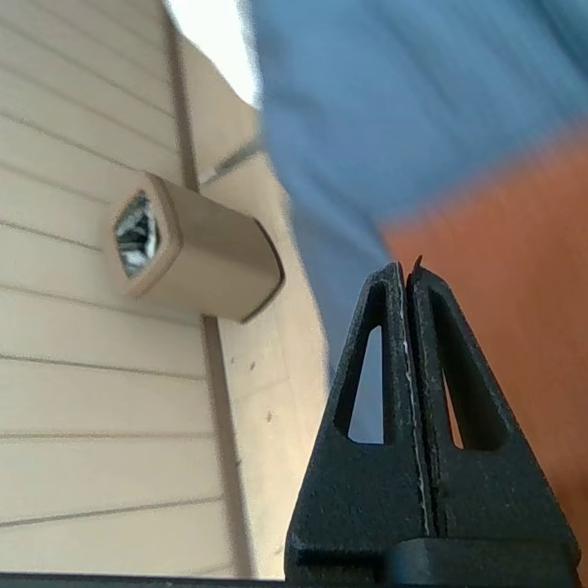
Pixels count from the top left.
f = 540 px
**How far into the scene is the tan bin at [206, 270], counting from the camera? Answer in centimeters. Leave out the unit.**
95.1

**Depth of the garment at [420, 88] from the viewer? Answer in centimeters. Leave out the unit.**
28.9

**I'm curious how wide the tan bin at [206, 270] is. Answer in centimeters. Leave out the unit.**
21.9

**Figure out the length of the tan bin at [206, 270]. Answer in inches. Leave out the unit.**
13.3

